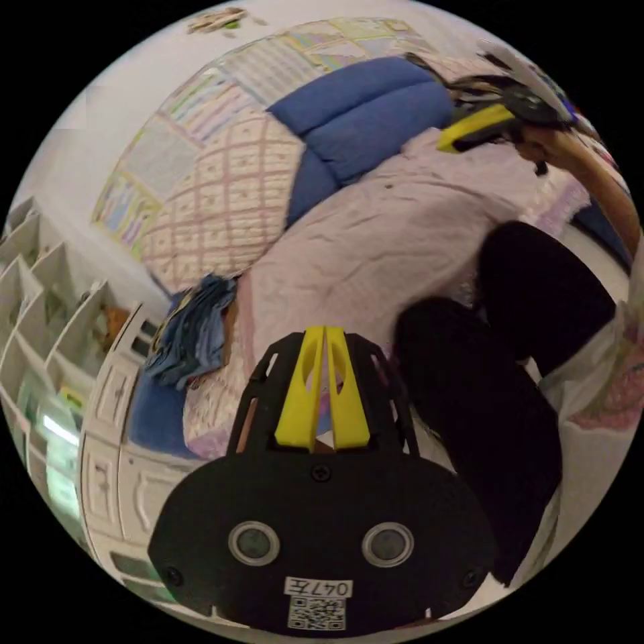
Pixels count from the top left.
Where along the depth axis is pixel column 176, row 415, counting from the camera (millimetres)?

roughly 699 mm

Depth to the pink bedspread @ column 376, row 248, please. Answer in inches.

roughly 18.6 in

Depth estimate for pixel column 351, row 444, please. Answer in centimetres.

roughly 6.0 cm

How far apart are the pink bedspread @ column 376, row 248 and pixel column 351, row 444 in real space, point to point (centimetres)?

roughly 49.8 cm

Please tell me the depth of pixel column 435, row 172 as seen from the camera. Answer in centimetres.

roughly 48.8 cm

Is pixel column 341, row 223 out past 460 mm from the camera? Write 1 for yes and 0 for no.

1

